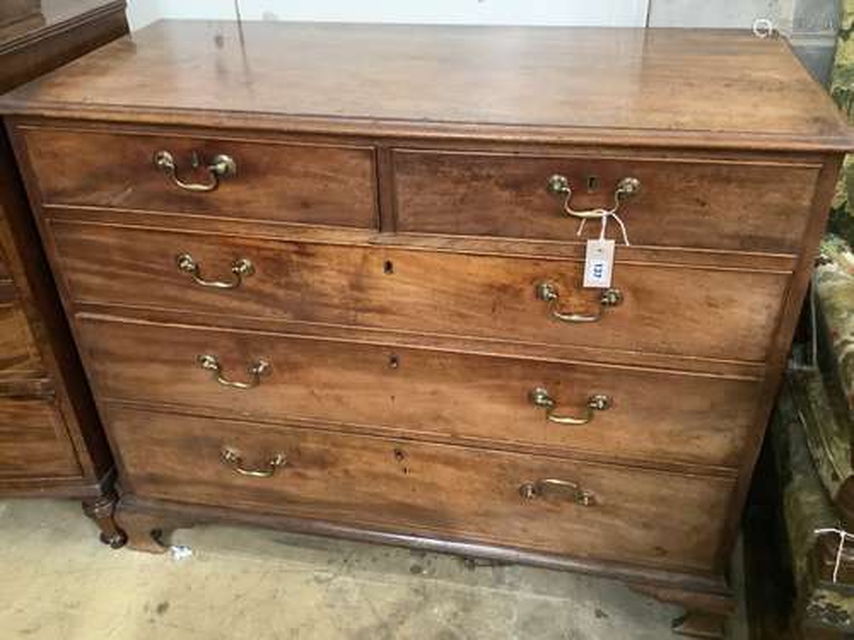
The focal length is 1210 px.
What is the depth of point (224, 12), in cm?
213.0
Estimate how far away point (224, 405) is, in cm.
193.8
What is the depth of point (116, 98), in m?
1.693
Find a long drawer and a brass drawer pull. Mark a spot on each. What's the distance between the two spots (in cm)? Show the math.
Long drawer: pixel (426, 292), depth ≈ 172.1 cm
Brass drawer pull: pixel (593, 214), depth ≈ 159.5 cm
Difference in the image plane ≈ 24.2 cm
Depth difference = 172.1 - 159.5 = 12.6 cm
Straight-line distance = √(difference in the image plane² + depth difference²) = √(24.2² + 12.6²) = 27.3 cm
